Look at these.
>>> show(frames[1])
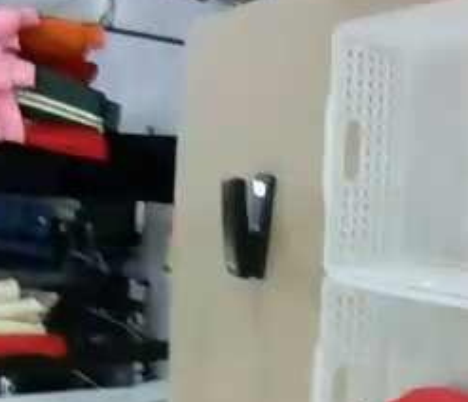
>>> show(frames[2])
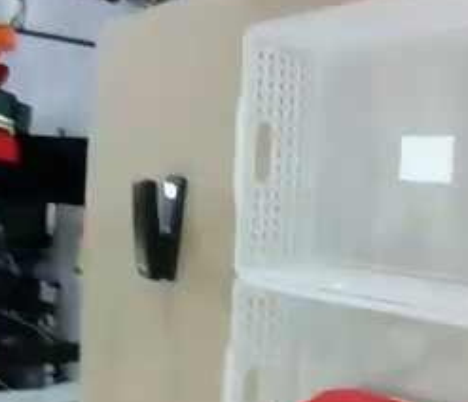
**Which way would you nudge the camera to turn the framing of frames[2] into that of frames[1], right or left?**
Left.

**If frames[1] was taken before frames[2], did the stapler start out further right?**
Yes.

